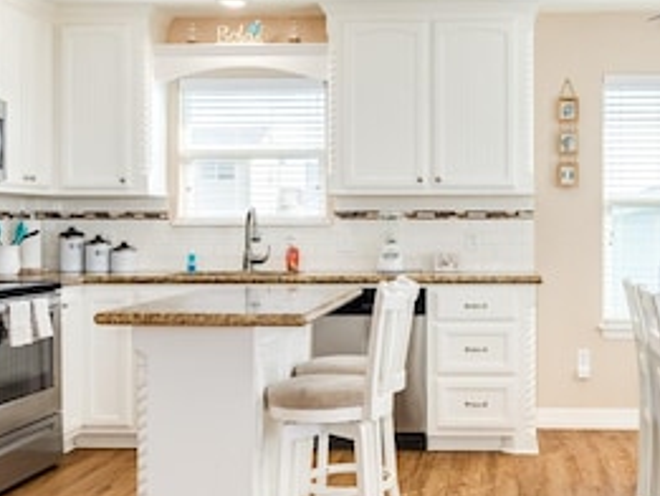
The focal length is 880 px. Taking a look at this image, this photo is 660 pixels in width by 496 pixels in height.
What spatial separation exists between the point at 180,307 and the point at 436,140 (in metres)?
2.18

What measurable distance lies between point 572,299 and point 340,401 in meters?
2.62

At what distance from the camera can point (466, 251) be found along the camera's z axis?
5201 mm

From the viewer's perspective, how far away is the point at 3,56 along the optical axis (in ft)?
15.7

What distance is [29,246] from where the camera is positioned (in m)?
5.38

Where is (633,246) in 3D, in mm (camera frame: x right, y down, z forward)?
(1840, -6, 5128)

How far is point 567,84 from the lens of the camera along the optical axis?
16.8 feet

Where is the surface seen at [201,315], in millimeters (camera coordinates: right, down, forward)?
(-399, 211, 2909)

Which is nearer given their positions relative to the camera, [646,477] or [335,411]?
[335,411]

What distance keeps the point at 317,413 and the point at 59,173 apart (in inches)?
117

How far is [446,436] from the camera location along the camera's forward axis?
186 inches

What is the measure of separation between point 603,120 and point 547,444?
1.93 meters

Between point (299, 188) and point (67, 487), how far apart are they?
2102 millimetres

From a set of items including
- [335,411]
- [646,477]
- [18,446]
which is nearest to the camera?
[335,411]

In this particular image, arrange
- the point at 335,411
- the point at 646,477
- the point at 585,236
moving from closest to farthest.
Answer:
the point at 335,411 < the point at 646,477 < the point at 585,236

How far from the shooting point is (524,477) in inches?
165

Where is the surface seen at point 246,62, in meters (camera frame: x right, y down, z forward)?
(-0.48, -1.11, 5.30)

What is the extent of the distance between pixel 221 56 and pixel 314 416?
117 inches

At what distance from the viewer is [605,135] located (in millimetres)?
5111

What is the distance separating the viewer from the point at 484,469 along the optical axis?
4367mm

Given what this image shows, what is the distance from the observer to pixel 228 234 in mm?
5478

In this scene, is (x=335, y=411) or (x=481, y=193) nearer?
(x=335, y=411)

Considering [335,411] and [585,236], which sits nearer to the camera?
[335,411]
